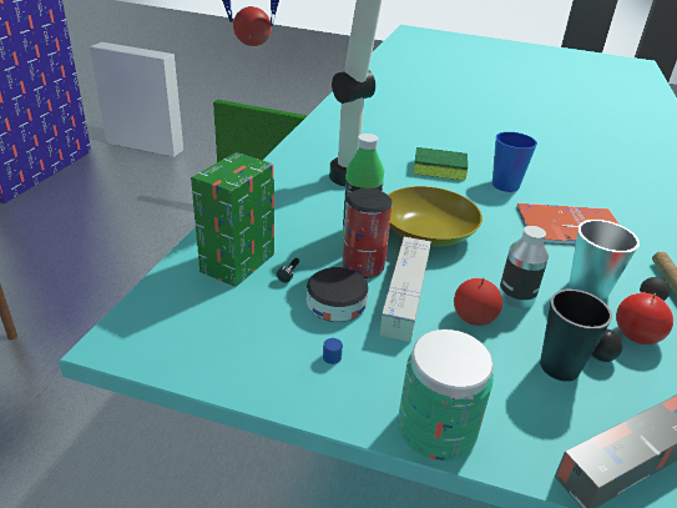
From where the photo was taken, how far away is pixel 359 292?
2.553ft

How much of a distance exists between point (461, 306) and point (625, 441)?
249mm

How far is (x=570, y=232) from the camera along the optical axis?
3.220 feet

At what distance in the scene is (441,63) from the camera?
5.914ft

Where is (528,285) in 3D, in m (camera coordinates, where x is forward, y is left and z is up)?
(0.799, -0.267, -0.043)

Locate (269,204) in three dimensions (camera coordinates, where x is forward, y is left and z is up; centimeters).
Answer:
(83.5, 9.9, 7.3)

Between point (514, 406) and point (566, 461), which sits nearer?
point (566, 461)

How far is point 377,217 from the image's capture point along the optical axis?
0.797 meters

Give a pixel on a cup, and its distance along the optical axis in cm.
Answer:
(570, 337), 66.4 cm

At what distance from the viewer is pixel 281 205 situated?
1.022 metres

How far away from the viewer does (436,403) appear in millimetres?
561

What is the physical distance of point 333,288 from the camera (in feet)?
2.565

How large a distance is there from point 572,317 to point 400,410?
0.263m

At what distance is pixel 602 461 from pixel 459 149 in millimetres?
822

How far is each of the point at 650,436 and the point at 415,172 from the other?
26.59 inches

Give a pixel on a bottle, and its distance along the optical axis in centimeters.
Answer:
(524,268), 78.5 centimeters

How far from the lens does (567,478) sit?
583 millimetres
